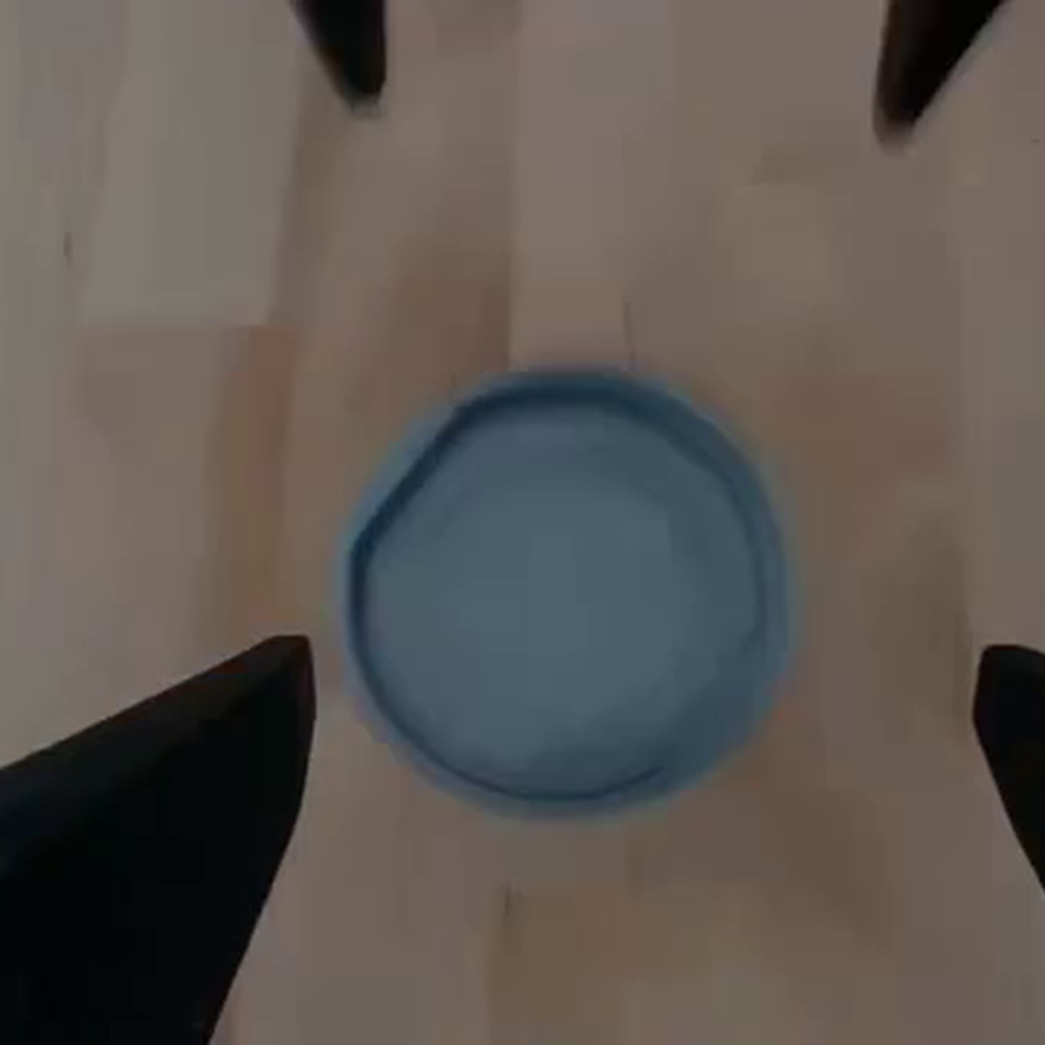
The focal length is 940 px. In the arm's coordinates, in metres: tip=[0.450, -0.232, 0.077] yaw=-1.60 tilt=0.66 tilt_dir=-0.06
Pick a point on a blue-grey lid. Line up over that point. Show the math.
Blue-grey lid: at (564, 570)
Going straight down, the gripper lands at: (650, 722)
Gap right in the image ≈ -0.013 m
Gap up in the image ≈ 0.023 m
Image right, in the arm's axes = (cos(yaw), sin(yaw)) = (cos(-1.60), sin(-1.60)) = (-0.029, -1.000)
Image up, in the arm's axes = (-sin(yaw), cos(yaw)) = (1.000, -0.029)
Move = gap right × image right + gap up × image up = -0.013 × (-0.029, -1.000) + 0.023 × (1.000, -0.029) = (0.023, 0.012) m
New position = tip + move = (0.450, -0.232) + (0.023, 0.012) = (0.473, -0.220) m
Length of the move = √(0.023² + 0.012²) = 0.026 m
Lined up to begin with (within 0.02 m)? 0.026 ≥ 0.02, so no
